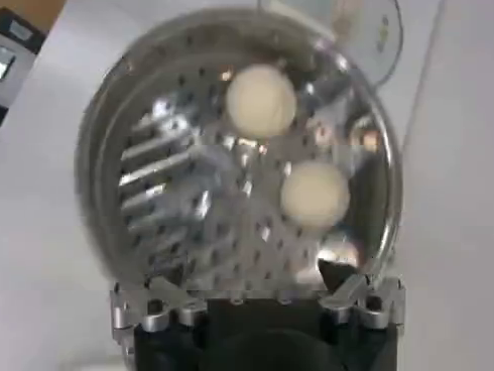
> i wonder if the pale cream steamed bun at x=260, y=96 is wider than 40 mm
(Y/N)
Y
